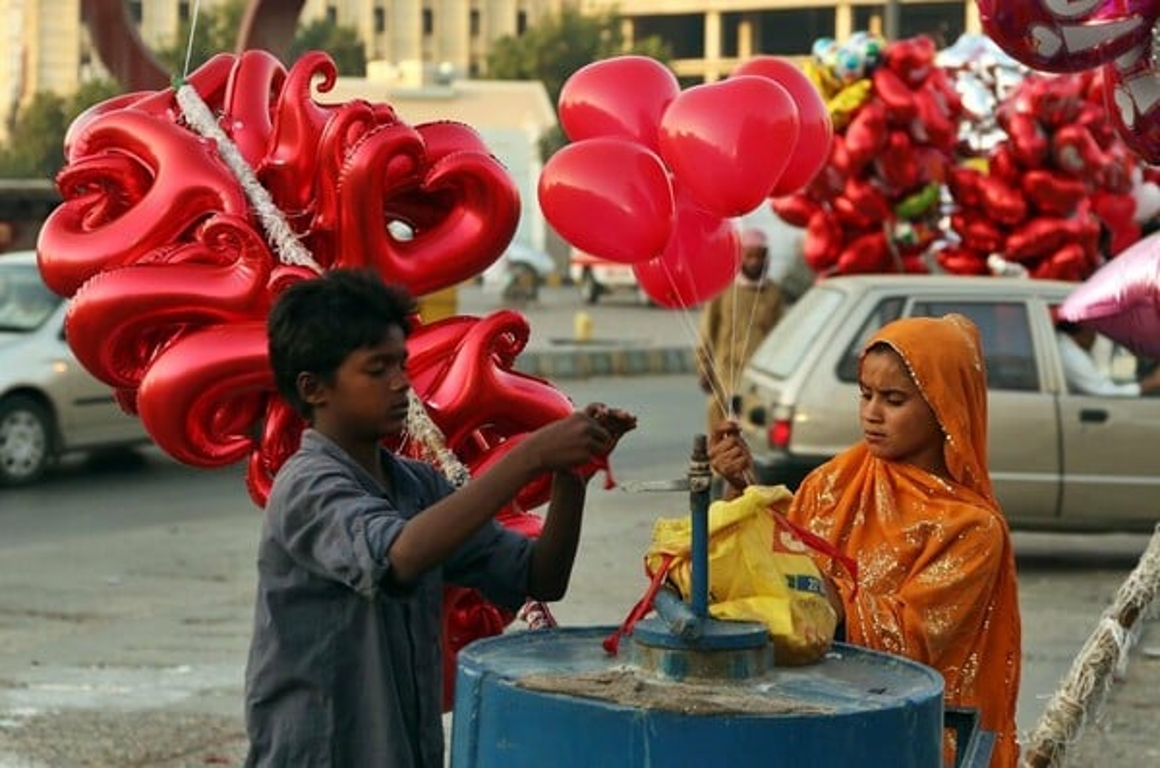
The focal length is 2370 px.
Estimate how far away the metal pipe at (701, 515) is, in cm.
334.4
